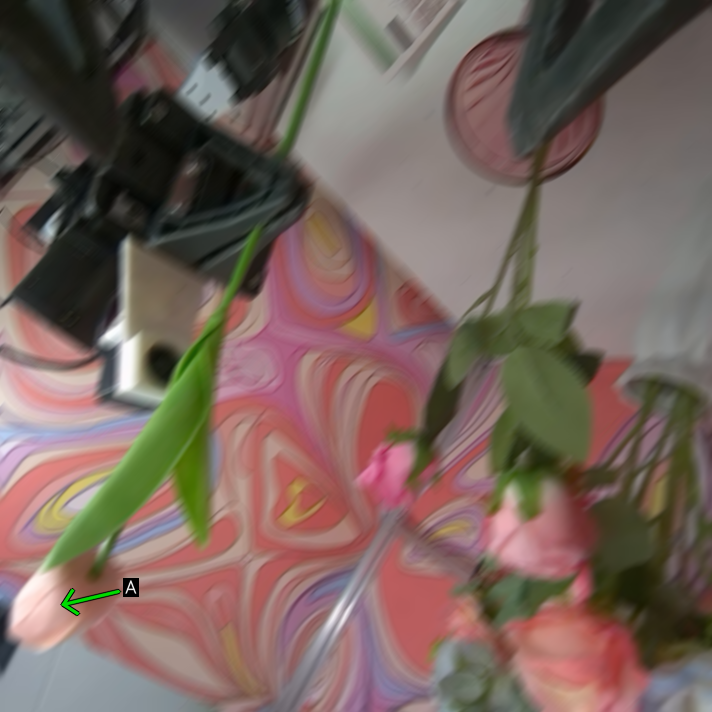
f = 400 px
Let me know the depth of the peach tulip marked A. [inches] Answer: Around 6.4 inches.
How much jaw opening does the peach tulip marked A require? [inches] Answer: Maybe 1.1 inches.
